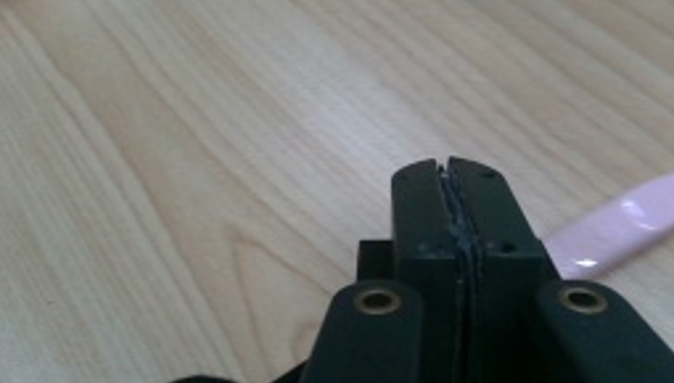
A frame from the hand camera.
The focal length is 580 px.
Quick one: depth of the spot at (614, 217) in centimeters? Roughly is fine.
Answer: 13cm
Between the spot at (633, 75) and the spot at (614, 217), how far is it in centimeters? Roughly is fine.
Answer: 4cm
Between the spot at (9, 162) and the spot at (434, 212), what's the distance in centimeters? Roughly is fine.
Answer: 14cm
